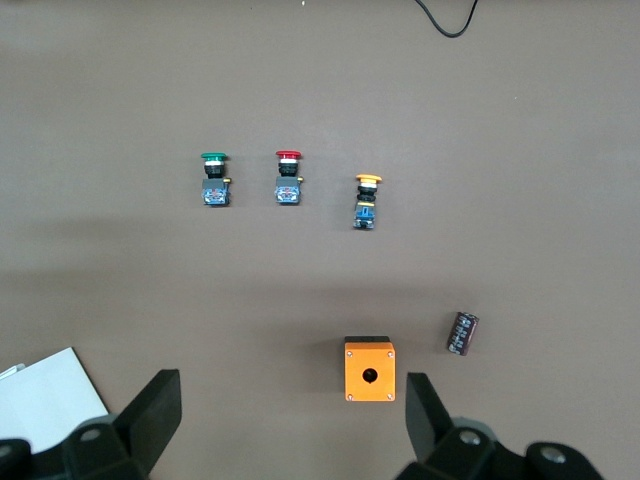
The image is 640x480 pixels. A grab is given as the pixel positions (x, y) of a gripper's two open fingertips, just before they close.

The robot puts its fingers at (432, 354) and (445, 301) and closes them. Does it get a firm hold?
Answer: No

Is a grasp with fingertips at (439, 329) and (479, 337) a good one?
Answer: Yes

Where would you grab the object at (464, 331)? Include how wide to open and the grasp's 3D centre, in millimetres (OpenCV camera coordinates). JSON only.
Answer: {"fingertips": [[453, 357], [468, 304]], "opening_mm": 87, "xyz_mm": [217, 141, 605]}

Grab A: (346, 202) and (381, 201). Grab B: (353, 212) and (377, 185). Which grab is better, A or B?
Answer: A

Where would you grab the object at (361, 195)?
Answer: [[350, 201], [379, 203]]

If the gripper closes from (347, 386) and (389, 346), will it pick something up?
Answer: No

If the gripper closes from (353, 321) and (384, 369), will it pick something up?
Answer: No

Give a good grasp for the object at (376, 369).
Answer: [[338, 366], [397, 366]]

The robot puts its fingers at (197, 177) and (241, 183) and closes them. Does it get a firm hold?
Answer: Yes

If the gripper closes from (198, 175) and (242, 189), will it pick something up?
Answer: Yes

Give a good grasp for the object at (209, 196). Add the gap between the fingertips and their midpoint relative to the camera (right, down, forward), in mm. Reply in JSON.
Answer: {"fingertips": [[201, 180], [237, 181]], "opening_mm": 57, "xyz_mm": [-161, -95, 601]}

